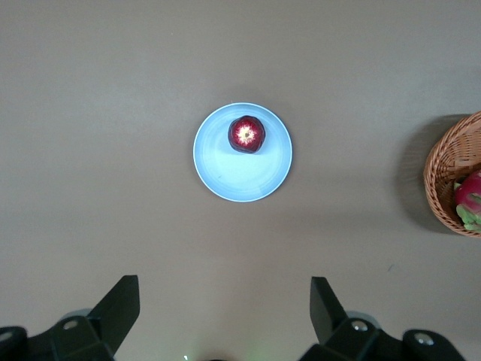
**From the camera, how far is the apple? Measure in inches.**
20.5 inches

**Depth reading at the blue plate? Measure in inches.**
24.2 inches

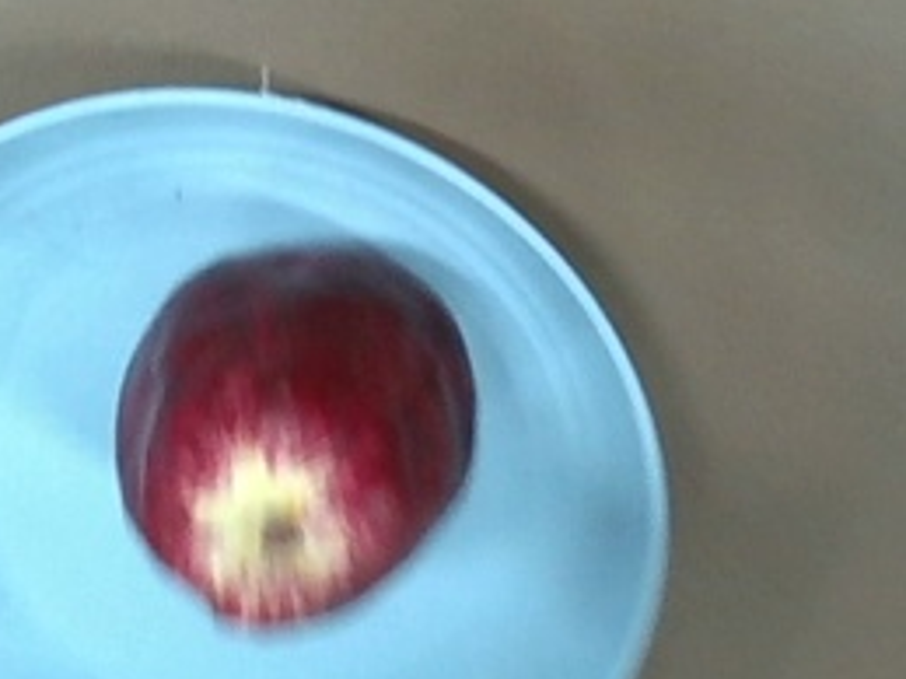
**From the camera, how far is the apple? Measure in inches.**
9.2 inches

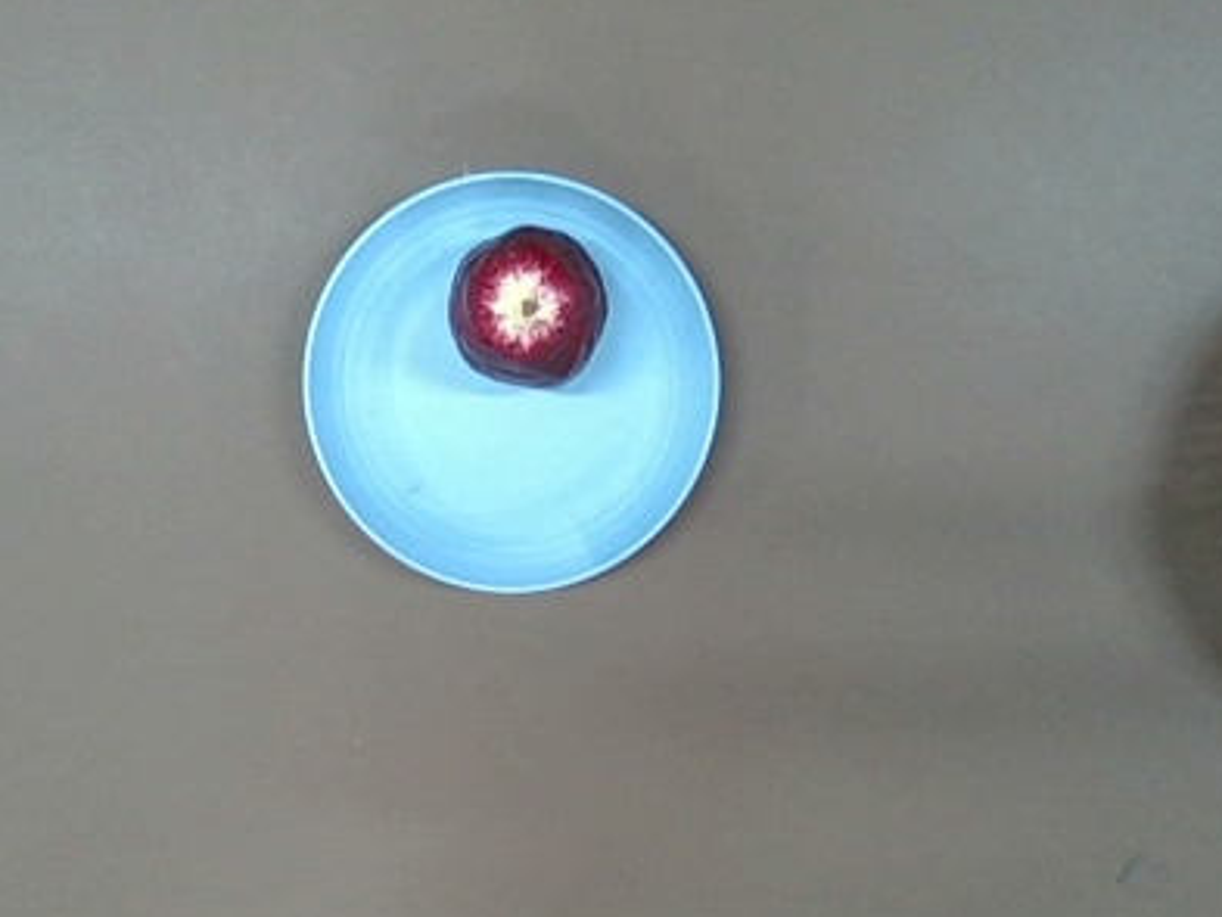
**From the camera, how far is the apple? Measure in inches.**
20.1 inches

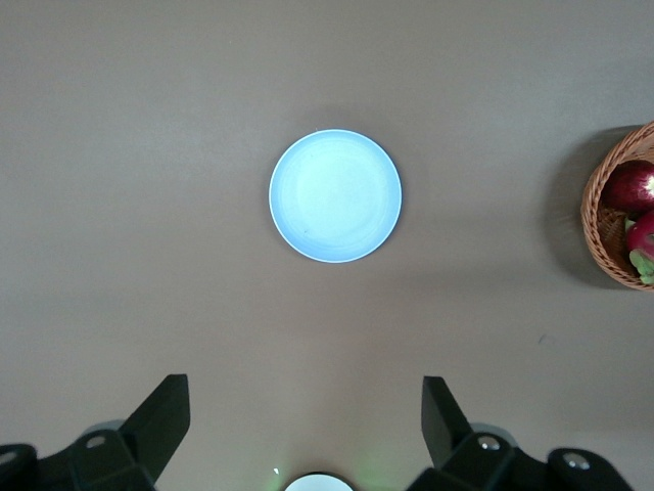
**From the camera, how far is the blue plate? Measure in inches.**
24.2 inches

